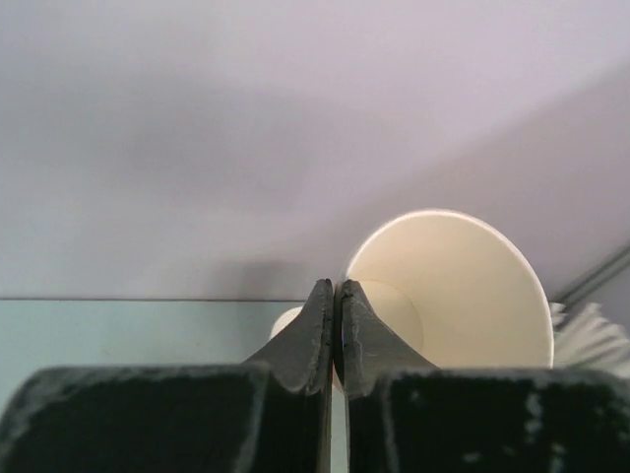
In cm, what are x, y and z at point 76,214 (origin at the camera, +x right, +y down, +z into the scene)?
(-27.3, -2.5, 50.2)

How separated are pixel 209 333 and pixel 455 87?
48.0 centimetres

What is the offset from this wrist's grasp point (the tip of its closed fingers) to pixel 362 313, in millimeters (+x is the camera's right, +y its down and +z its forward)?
(4, 2, -41)

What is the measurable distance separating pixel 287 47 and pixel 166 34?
101 mm

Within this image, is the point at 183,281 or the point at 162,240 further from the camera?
the point at 183,281

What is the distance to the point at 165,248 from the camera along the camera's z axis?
22.59 inches

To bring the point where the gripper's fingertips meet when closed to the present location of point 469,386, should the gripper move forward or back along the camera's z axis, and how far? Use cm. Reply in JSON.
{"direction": "back", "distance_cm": 11.7}

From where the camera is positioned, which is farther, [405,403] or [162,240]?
[162,240]

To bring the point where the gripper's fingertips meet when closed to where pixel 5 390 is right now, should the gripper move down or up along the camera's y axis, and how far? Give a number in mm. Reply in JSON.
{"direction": "down", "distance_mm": 169}

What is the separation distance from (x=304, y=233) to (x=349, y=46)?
269 mm

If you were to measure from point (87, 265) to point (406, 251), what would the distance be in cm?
51.3

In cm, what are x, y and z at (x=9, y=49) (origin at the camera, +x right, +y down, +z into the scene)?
(-24.3, -14.9, 35.2)

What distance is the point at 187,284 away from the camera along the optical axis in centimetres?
64.3

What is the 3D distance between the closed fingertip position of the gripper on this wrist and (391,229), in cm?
3.8

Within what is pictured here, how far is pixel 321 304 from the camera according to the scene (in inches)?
4.64

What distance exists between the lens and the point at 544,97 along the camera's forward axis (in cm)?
46.4

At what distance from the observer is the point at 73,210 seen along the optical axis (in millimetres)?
496

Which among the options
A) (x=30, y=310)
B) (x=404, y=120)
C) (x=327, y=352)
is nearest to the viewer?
(x=327, y=352)

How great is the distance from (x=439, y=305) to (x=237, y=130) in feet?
1.025

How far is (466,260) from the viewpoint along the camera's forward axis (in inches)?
7.16

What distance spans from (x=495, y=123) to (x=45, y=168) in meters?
0.492

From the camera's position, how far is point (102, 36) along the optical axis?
1.159 feet

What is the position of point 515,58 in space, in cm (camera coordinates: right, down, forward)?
(20.7, -18.3, 42.1)

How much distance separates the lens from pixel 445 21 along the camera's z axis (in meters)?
0.381

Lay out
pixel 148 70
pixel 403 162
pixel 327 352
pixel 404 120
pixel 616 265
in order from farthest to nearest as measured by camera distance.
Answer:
pixel 616 265 > pixel 403 162 > pixel 404 120 > pixel 148 70 > pixel 327 352

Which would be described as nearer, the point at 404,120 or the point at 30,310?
the point at 404,120

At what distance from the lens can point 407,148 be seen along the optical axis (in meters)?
0.496
